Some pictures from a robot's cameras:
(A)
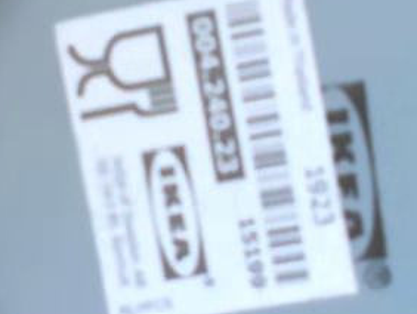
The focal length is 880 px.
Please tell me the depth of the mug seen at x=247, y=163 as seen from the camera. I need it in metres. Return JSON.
{"value_m": 0.091}
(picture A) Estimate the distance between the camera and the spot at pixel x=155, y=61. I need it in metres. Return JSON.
{"value_m": 0.091}
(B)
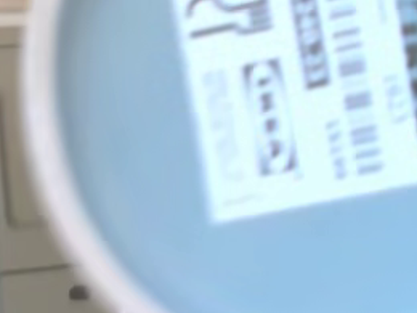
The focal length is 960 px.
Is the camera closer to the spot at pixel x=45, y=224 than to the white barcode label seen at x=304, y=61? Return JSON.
{"value": false}
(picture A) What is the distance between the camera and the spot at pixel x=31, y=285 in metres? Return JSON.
{"value_m": 0.091}
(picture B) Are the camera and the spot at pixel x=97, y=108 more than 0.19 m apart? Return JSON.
{"value": false}
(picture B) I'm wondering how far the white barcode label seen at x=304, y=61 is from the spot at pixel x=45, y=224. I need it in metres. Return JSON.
{"value_m": 0.295}
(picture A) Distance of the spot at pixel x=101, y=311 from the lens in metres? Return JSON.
{"value_m": 0.091}
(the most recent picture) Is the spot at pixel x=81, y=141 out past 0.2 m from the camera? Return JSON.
{"value": false}
